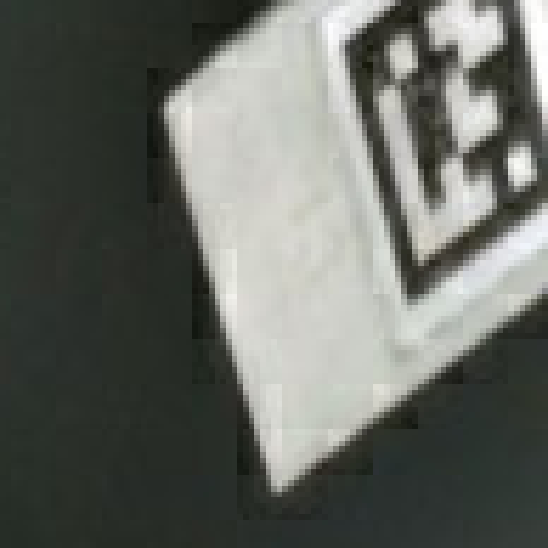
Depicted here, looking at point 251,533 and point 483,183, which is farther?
point 251,533

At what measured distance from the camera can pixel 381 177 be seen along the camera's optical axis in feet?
0.345

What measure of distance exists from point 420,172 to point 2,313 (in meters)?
0.074

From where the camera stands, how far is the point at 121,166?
0.462 ft

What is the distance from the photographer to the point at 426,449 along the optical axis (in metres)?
0.140

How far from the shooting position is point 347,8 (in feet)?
0.338

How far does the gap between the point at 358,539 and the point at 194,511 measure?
2.7cm

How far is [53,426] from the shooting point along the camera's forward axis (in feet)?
0.487

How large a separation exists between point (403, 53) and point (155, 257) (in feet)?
0.175

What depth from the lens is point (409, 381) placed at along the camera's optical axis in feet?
0.355

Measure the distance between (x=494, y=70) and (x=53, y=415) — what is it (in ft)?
0.265

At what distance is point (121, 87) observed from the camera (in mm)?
139

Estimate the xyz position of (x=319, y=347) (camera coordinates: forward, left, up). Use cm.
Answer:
(10.9, -0.5, -0.5)

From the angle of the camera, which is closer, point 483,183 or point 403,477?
point 483,183

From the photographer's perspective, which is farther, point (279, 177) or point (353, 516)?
point (353, 516)

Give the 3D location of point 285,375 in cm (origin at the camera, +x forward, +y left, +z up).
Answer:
(11.0, -0.1, -0.7)

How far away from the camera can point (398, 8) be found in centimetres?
10.2

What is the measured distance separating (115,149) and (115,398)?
0.074 ft

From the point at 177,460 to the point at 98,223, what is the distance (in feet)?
0.081

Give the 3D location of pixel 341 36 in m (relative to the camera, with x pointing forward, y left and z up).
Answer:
(0.103, -0.008, 0.016)

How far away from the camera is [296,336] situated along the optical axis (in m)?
0.109
